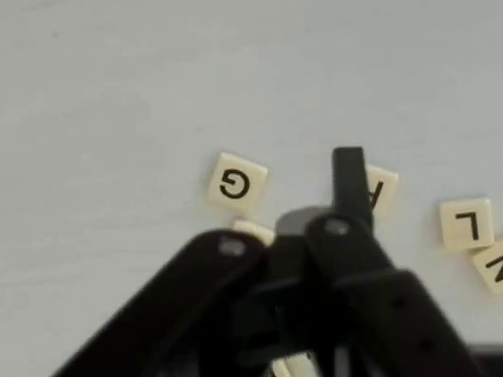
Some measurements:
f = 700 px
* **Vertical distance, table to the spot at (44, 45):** 0 millimeters
